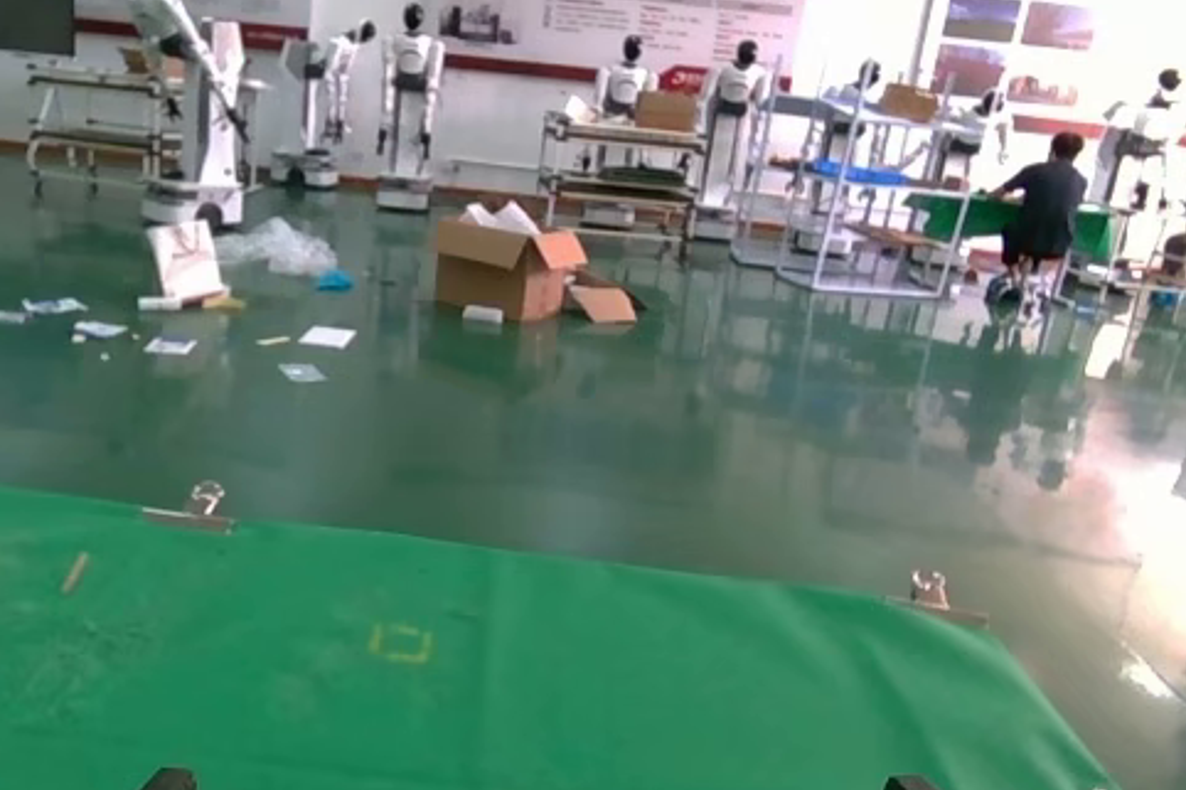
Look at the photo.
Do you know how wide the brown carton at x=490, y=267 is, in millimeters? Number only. 360
